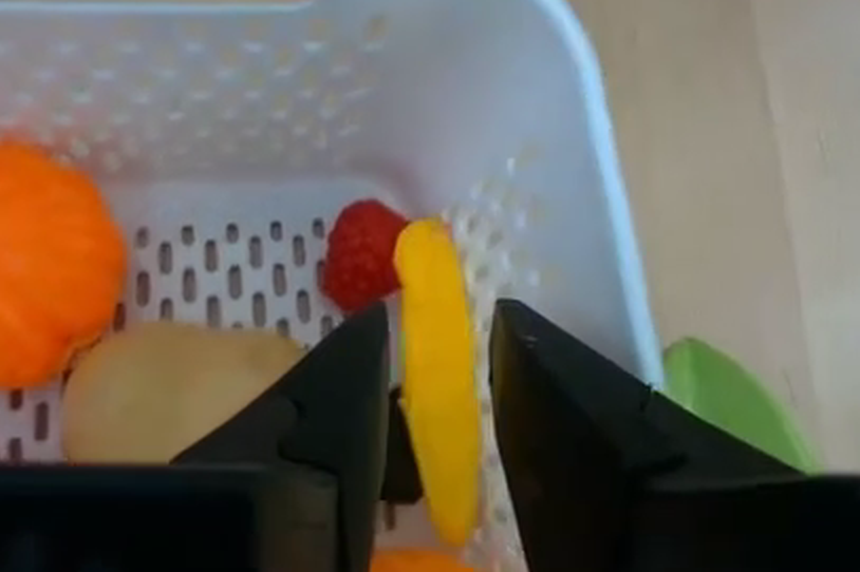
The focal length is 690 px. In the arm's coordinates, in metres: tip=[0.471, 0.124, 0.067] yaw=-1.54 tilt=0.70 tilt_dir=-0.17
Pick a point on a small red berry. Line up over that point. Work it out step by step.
Small red berry: pixel (362, 254)
Where the gripper would land: (405, 354)
Offset right in the picture ≈ -0.006 m
Offset up in the picture ≈ 0.025 m
Picture right, in the arm's axes = (cos(yaw), sin(yaw)) = (cos(-1.54), sin(-1.54)) = (0.031, -1.000)
Picture up, in the arm's axes = (-sin(yaw), cos(yaw)) = (1.000, 0.031)
Move = offset right × picture right + offset up × picture up = -0.006 × (0.031, -1.000) + 0.025 × (1.000, 0.031) = (0.025, 0.007) m
Target = tip + move = (0.471, 0.124) + (0.025, 0.007) = (0.496, 0.131) m
Length of the move = √(0.025² + 0.007²) = 0.026 m
Already lined up (within 0.02 m)? 0.026 ≥ 0.02, so no
